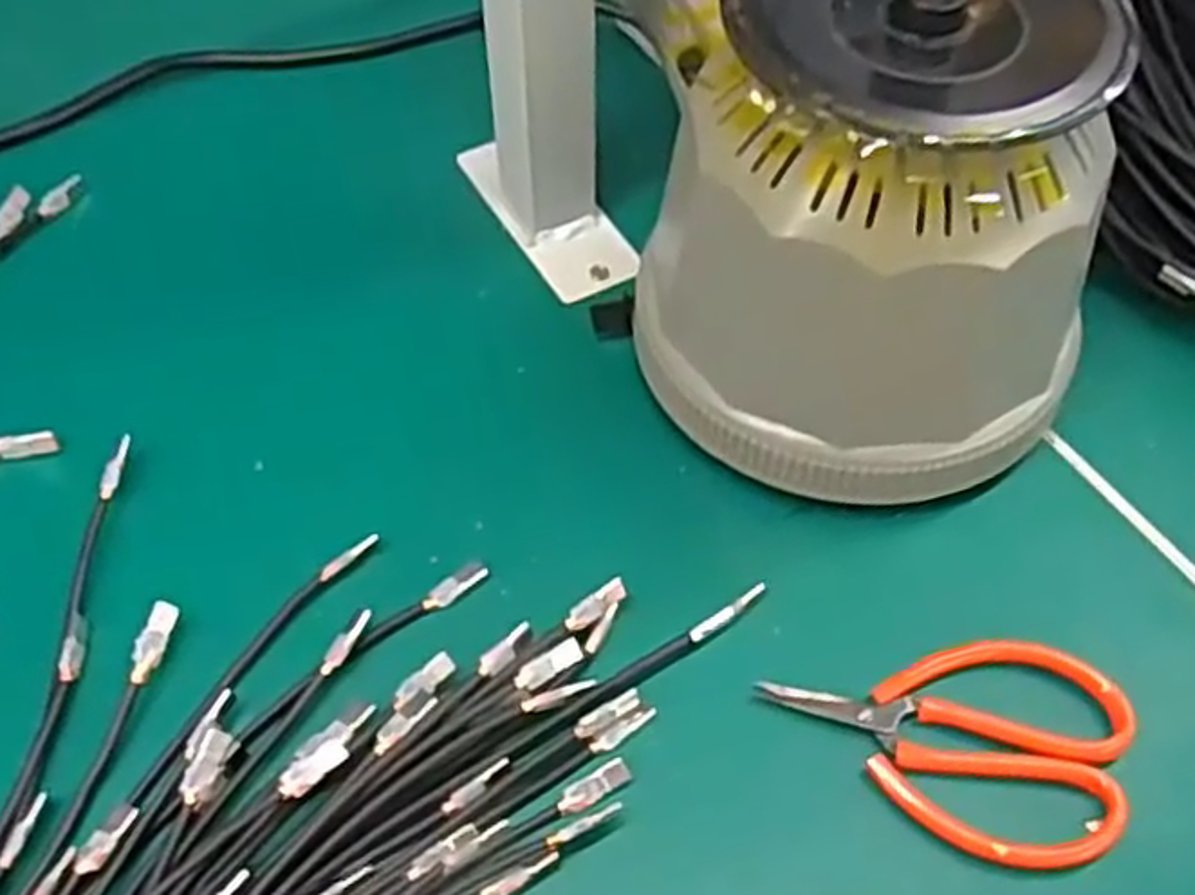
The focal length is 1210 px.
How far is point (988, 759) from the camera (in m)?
0.380
